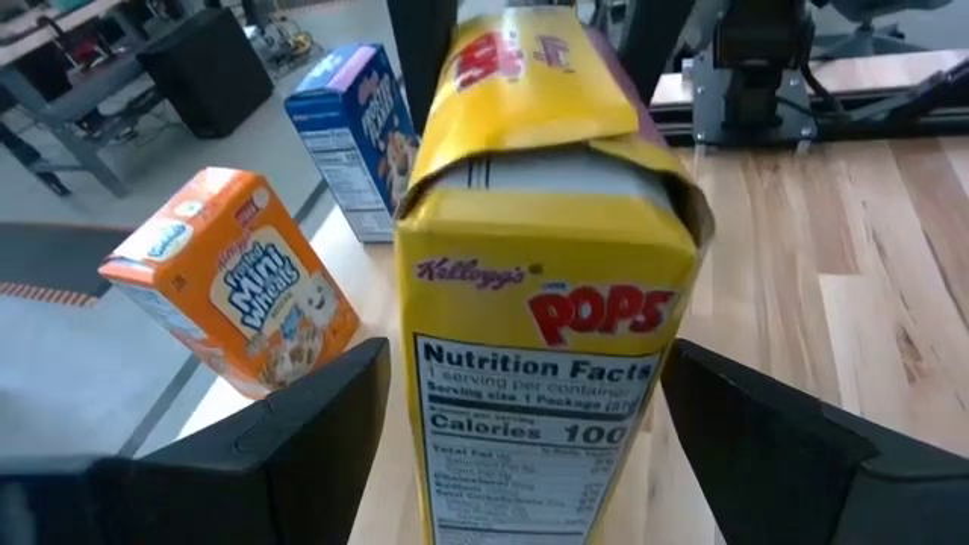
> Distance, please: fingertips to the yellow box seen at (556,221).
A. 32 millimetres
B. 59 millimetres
B. 59 millimetres
